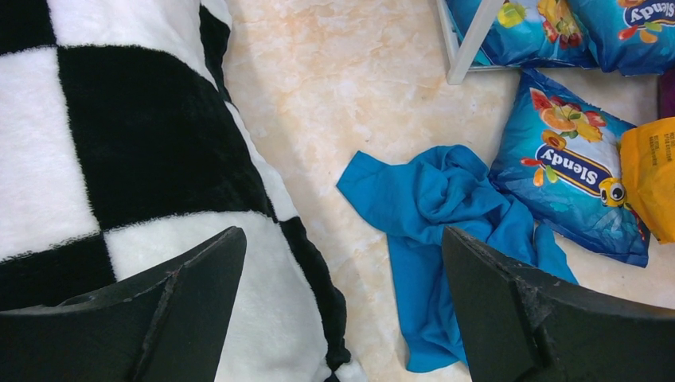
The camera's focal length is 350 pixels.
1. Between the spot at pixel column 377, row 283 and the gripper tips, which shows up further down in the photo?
The spot at pixel column 377, row 283 is further down in the photo.
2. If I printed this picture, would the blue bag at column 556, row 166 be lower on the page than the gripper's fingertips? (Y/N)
N.
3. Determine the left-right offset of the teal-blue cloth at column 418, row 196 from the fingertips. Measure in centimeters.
Relative to the jaws, the side-to-side position of the teal-blue cloth at column 418, row 196 is 7.9 cm right.
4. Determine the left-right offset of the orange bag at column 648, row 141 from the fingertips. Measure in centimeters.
Relative to the jaws, the side-to-side position of the orange bag at column 648, row 141 is 31.4 cm right.
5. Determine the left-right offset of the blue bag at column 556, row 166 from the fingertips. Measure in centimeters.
Relative to the jaws, the side-to-side position of the blue bag at column 556, row 166 is 23.1 cm right.
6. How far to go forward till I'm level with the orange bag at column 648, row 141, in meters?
The approach-axis offset between the TCP and the orange bag at column 648, row 141 is 0.184 m.
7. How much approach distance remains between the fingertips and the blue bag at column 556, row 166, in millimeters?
The approach-axis offset between the TCP and the blue bag at column 556, row 166 is 177 mm.
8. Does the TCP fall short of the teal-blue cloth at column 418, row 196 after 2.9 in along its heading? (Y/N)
Y.
